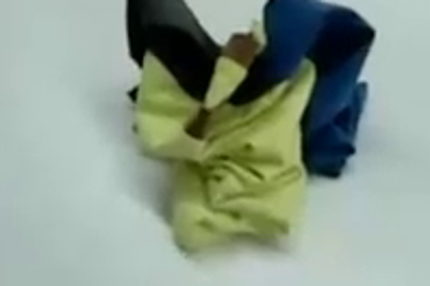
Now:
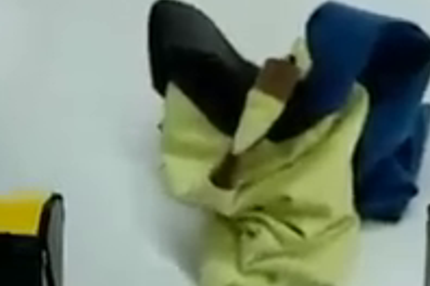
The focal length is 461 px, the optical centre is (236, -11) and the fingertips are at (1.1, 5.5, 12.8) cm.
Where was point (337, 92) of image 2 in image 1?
[289, 64]
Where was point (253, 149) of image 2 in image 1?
[220, 108]
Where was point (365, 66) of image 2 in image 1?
[313, 44]
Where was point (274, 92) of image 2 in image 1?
[239, 60]
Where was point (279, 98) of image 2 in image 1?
[243, 66]
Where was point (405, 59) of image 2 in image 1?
[346, 41]
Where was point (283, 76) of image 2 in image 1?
[246, 49]
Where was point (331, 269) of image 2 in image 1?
[285, 209]
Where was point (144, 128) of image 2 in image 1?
[112, 96]
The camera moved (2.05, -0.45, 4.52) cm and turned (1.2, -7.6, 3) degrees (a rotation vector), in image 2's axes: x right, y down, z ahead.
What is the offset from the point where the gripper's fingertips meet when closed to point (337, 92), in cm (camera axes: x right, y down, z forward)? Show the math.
Same point in image 1: (289, 64)
Lens distortion: too large to triangulate
Estimated depth ≈ 23.9 cm
Right of the camera ≈ 5.4 cm
Down from the camera ≈ 5.5 cm
From the fingertips = (right, down, depth) - fingertips = (5.4, 5.5, 23.9) - (1.1, 5.5, 12.8) = (4.3, 0.0, 11.1) cm
Between the fingers? no
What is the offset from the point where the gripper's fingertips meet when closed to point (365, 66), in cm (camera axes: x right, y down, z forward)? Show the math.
Same point in image 1: (313, 44)
Lens distortion: too large to triangulate
Estimated depth ≈ 24.1 cm
Right of the camera ≈ 7.0 cm
Down from the camera ≈ 4.2 cm
From the fingertips = (right, down, depth) - fingertips = (7.0, 4.2, 24.1) - (1.1, 5.5, 12.8) = (5.9, -1.3, 11.3) cm
Between the fingers? no
